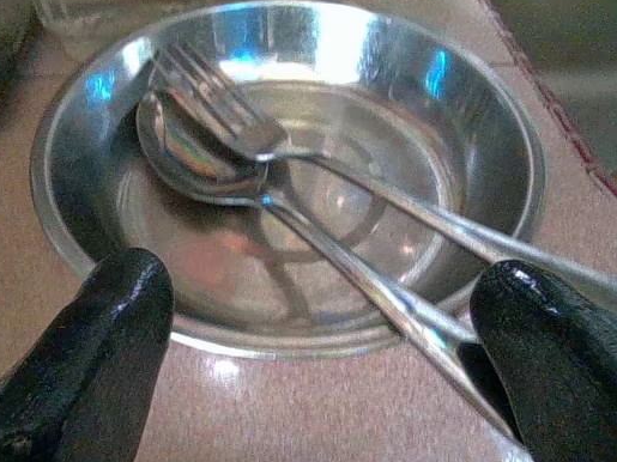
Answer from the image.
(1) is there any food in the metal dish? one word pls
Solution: No
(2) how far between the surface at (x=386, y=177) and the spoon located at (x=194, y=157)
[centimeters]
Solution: 7.3 cm.
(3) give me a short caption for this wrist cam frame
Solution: Metal utensils resting in a shiny round dish
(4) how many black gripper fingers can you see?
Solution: There are two black gripper fingers in view.
